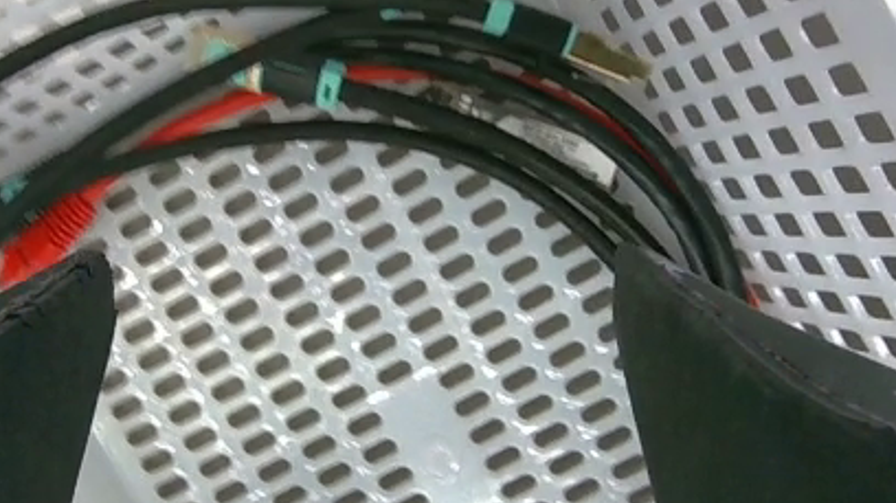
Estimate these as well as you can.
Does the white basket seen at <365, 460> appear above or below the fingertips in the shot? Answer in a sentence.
In the shot, the white basket seen at <365, 460> is below the fingertips.
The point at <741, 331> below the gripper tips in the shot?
Yes.
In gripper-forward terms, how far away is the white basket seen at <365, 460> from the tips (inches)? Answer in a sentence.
The approach depth from the fingertips to the white basket seen at <365, 460> is about 0.6 in.
